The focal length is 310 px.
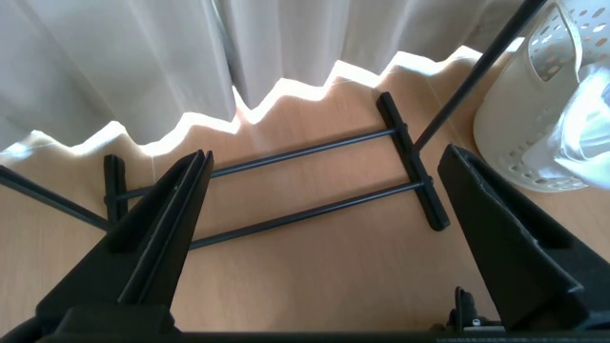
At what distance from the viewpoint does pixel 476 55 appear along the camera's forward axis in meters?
0.989

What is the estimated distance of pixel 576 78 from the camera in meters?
0.514

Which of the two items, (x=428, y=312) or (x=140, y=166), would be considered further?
(x=140, y=166)

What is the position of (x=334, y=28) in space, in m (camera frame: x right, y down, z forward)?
(0.072, -0.331, 0.718)

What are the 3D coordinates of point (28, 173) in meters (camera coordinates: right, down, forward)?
(-0.707, 0.008, 0.790)

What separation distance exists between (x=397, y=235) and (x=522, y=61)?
45.7cm

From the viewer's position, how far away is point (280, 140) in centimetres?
85.5

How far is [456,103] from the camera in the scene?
589 mm

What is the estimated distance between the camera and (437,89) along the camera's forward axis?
3.111 ft

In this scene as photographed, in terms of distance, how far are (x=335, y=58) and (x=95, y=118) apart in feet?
2.076

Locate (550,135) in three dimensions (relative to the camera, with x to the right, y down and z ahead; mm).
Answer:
(439, -62, 546)

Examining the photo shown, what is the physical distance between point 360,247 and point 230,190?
0.351 meters

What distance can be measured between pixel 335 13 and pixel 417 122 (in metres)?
0.393

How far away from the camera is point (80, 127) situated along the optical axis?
0.775 m

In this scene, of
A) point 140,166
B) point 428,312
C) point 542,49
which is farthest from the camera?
point 140,166

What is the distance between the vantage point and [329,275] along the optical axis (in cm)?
70.6

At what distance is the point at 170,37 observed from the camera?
1.998 ft

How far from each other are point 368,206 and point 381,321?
26.3 cm

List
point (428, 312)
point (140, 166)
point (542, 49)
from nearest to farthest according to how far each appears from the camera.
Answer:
point (542, 49)
point (428, 312)
point (140, 166)

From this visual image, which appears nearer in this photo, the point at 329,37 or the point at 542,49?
the point at 542,49

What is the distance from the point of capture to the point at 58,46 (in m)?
0.563

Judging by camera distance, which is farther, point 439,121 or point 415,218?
point 415,218

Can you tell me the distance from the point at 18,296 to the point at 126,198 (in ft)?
0.946
